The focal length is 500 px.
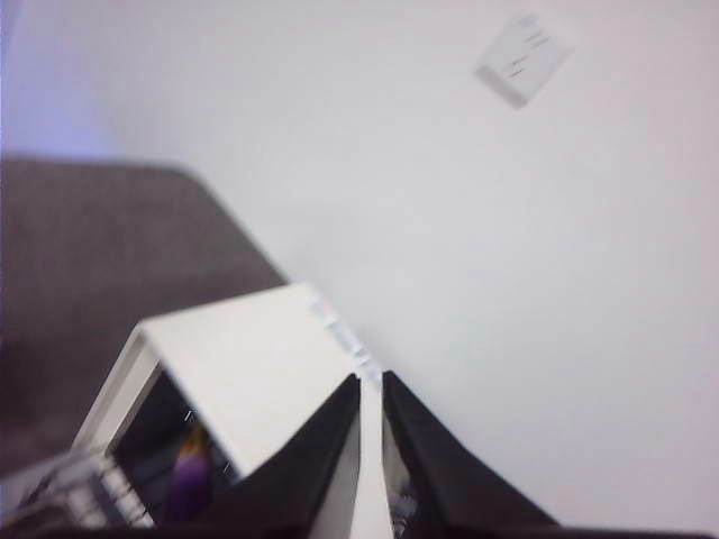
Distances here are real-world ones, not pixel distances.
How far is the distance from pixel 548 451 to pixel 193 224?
0.653 meters

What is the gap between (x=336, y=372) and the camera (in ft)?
1.561

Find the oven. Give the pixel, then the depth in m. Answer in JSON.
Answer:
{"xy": [253, 376], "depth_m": 0.408}

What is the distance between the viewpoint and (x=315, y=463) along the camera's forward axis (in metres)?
0.080

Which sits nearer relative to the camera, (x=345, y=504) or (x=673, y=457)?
(x=345, y=504)

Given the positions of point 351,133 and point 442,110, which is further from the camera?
point 351,133

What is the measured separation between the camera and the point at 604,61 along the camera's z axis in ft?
1.984

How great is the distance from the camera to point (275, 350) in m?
0.448

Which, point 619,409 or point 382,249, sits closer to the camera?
point 619,409

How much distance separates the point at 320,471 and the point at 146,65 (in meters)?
1.043

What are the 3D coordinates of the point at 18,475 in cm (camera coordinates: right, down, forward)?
(-30.6, 18.2, 44.2)

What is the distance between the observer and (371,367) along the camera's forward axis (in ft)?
1.684

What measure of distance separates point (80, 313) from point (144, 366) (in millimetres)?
269

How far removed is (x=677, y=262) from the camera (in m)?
0.601

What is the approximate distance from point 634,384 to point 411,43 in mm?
542

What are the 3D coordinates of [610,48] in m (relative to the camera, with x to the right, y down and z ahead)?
(0.285, -0.259, 0.600)

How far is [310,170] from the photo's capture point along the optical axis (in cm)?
82.0

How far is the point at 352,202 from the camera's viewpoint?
0.796 meters
